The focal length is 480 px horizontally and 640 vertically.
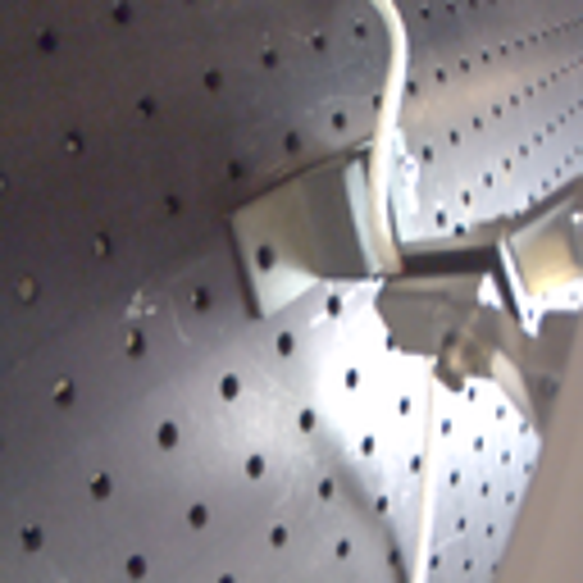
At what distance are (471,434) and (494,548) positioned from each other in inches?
2.97

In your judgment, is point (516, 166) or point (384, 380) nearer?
point (384, 380)

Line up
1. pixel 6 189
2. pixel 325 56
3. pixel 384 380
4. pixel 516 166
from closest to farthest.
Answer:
pixel 6 189
pixel 325 56
pixel 384 380
pixel 516 166

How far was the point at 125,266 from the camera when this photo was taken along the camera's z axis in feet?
0.454

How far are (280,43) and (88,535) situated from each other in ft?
0.472

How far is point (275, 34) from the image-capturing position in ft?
0.549

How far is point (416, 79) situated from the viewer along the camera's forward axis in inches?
8.47

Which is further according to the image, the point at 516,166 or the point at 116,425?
the point at 516,166

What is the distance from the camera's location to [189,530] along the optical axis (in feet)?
0.501

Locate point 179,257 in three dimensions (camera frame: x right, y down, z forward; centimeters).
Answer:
(-3.7, -0.9, 14.9)

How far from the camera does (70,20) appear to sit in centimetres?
12.4

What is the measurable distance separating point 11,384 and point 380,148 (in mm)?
123

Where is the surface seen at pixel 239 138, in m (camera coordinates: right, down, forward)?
(-0.019, -0.040, 0.160)

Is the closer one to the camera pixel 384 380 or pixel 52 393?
pixel 52 393

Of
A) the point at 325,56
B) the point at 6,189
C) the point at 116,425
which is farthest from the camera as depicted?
the point at 325,56

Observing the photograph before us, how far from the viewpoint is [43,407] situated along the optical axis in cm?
12.4

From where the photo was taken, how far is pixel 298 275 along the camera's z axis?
0.565 feet

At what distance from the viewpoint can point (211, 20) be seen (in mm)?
152

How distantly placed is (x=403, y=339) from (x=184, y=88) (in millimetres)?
91

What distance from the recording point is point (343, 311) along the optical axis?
0.624 ft

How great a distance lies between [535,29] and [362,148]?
0.206 metres

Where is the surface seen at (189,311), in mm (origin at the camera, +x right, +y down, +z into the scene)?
(-34, 4, 151)

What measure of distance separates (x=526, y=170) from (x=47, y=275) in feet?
0.907
